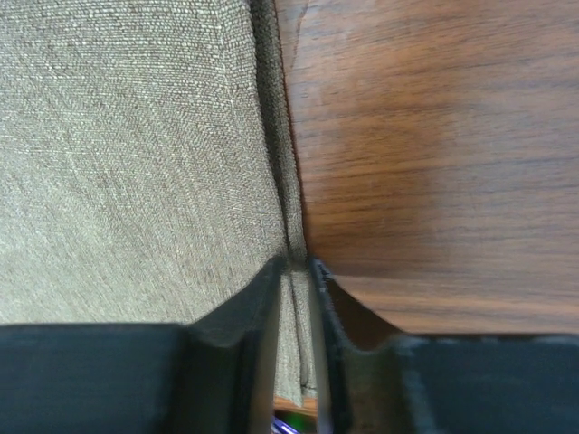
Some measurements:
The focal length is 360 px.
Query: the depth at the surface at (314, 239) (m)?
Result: 0.143 metres
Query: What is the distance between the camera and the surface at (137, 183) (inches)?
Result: 5.8 inches
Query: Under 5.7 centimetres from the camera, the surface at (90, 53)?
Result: No
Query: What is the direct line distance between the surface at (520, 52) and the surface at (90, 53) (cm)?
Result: 12.7 centimetres
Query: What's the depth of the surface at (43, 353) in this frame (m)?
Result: 0.032 metres
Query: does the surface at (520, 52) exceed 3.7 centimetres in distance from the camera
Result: Yes
